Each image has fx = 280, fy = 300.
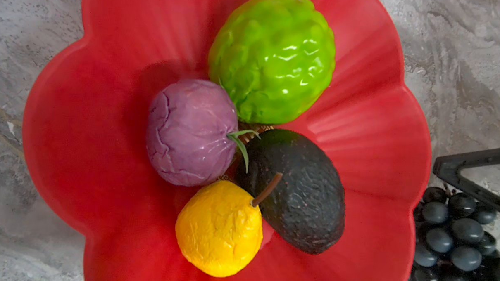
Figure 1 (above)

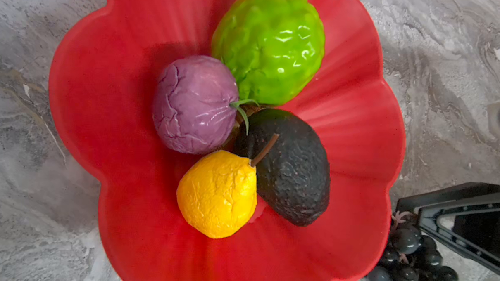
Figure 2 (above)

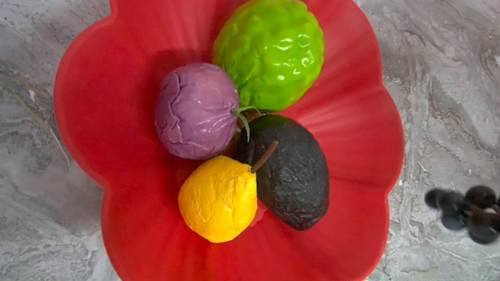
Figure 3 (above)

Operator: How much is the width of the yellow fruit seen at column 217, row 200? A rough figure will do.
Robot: Approximately 5 centimeters.
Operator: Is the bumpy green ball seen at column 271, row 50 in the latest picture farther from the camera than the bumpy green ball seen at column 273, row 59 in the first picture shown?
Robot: Yes.
